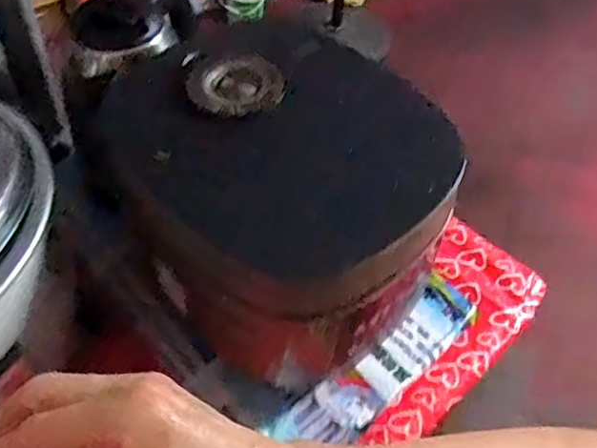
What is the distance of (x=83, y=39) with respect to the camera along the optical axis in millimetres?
609

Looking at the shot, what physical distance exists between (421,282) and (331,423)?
0.194 metres

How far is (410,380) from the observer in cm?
64.8

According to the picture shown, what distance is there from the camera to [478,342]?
0.701 metres

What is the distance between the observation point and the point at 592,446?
14.13 inches

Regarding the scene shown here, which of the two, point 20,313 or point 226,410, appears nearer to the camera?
point 20,313

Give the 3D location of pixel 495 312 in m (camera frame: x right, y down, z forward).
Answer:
(0.226, 0.101, 0.721)

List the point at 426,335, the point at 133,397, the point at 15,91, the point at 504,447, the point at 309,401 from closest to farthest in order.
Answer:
the point at 133,397, the point at 504,447, the point at 309,401, the point at 426,335, the point at 15,91

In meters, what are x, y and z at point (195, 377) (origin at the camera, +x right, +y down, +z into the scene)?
(-0.103, 0.155, 0.647)

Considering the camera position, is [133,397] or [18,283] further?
[18,283]

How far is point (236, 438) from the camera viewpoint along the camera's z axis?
26.5 cm

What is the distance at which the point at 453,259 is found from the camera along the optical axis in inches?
30.29

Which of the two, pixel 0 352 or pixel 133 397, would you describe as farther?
pixel 0 352

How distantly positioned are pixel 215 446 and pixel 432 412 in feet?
1.437

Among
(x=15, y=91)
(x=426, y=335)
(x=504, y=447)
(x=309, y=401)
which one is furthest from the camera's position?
(x=15, y=91)

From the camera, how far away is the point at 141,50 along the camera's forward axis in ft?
2.044

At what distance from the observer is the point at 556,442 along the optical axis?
0.358 meters

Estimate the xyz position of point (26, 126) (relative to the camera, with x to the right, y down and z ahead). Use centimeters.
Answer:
(-23.1, -8.3, 54.1)

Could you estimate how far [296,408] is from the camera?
2.047ft

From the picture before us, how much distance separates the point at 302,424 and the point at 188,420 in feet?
1.263

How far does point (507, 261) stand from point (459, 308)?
4.02 inches

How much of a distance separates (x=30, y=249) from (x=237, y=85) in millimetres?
216

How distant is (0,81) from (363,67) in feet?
5.633
